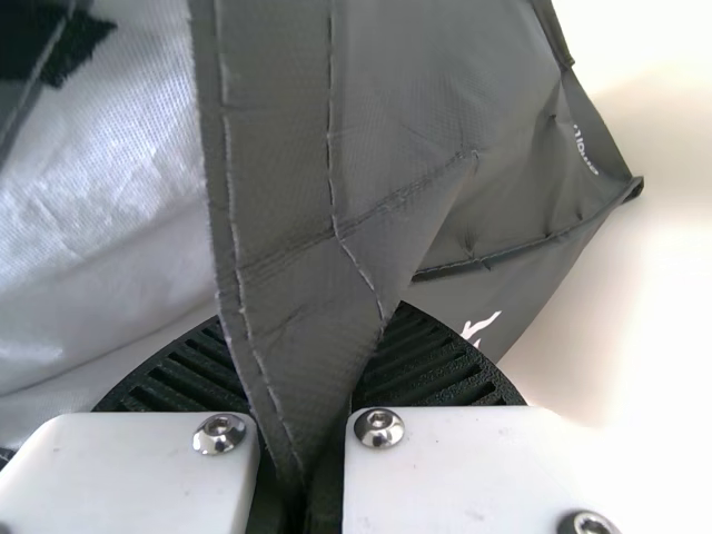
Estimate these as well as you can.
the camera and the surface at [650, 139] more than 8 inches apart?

yes

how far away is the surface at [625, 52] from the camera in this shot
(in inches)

approximately 15.9 inches

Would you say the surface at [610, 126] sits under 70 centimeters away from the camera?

yes

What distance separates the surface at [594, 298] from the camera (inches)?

approximately 13.8 inches

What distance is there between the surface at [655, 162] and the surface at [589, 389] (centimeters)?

approximately 19.4 centimeters

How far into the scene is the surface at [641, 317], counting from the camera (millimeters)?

approximately 326 millimeters

